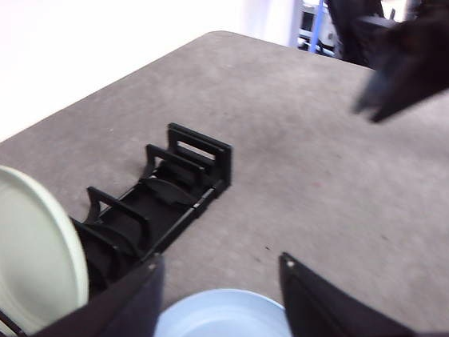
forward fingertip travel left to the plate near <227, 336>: 21 cm
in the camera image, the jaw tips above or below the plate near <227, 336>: above
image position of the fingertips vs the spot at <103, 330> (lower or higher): higher
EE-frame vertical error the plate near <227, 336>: 22 cm down
